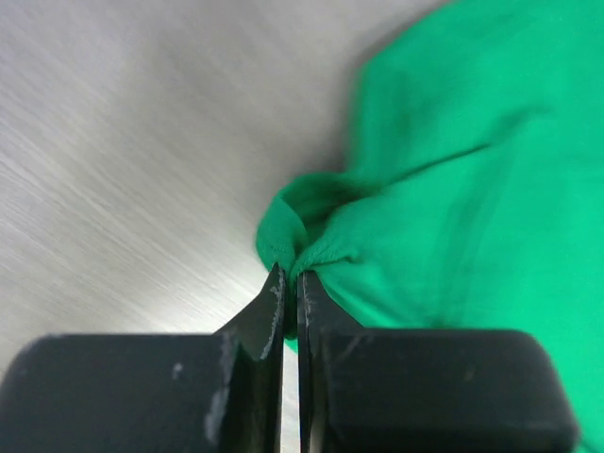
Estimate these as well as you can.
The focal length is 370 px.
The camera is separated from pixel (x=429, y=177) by 20.1cm.
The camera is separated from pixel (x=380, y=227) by 20.5cm.
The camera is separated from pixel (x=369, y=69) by 17.8cm.
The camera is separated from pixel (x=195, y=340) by 3.4cm.
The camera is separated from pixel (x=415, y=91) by 18.8cm.
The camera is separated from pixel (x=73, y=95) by 15.9cm.
